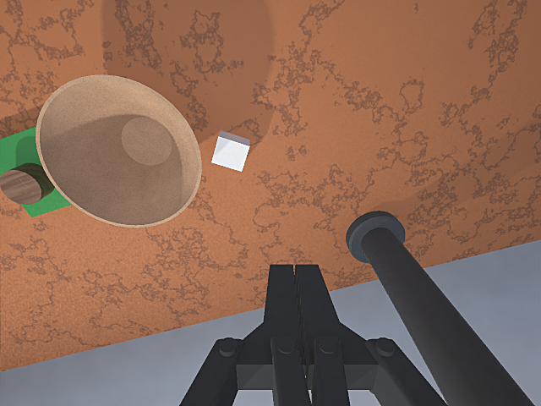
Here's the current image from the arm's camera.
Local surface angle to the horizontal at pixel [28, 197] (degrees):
0°
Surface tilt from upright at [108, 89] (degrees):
29°
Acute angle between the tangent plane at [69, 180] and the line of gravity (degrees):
26°
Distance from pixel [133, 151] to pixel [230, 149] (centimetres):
13.3 cm
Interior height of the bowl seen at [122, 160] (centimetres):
7.8 cm
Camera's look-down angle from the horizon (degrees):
63°
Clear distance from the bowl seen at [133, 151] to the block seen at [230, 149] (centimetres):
2.7 cm
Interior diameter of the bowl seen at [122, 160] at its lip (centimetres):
15.9 cm
